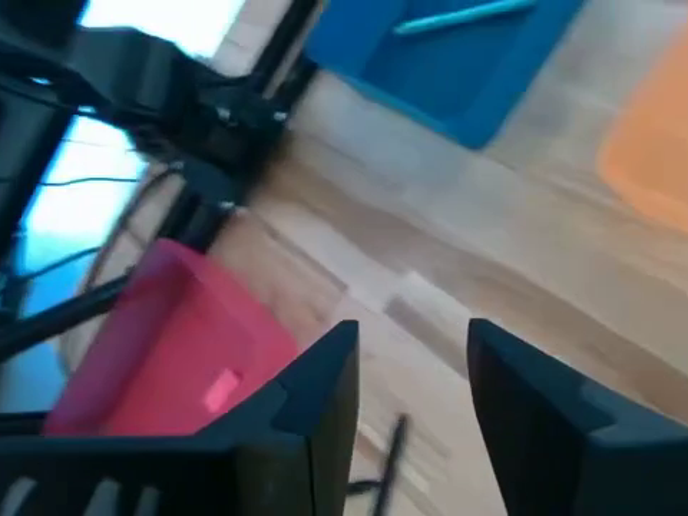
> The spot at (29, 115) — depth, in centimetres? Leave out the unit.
70.7
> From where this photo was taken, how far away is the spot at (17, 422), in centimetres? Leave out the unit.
48.6
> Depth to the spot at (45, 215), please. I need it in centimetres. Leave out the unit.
74.0
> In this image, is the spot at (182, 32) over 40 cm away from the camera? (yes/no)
Yes
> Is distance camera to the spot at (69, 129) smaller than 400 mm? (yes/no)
No
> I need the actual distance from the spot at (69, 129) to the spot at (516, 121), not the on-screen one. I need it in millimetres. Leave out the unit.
657
